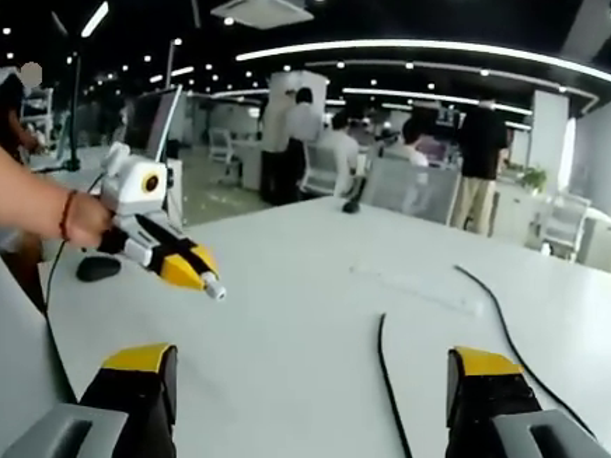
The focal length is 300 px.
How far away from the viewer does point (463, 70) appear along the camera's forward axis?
444.7 centimetres

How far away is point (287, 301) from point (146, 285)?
0.870 feet

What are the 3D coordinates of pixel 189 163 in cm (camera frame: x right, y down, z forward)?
(-207.5, -116.1, 495.6)

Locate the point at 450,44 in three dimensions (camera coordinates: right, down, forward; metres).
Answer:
(2.016, -2.501, 3.145)

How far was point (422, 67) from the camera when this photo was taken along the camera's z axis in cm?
471.9

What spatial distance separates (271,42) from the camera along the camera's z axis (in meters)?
4.407

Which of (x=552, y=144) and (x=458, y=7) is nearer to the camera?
(x=458, y=7)

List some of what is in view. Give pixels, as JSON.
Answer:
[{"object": "cable", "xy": [393, 405]}]

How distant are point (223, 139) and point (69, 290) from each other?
4.749 m

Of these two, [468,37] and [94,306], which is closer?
[94,306]

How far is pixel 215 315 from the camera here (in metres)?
0.445

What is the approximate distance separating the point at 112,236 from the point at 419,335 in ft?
1.525

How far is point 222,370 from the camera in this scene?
0.337m

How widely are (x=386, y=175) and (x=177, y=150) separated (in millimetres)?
4511

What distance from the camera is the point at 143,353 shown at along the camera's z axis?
0.123 meters

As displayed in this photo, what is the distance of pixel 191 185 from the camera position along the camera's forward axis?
14.444ft

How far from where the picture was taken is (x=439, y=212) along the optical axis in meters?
1.174

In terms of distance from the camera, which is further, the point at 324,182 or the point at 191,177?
the point at 191,177
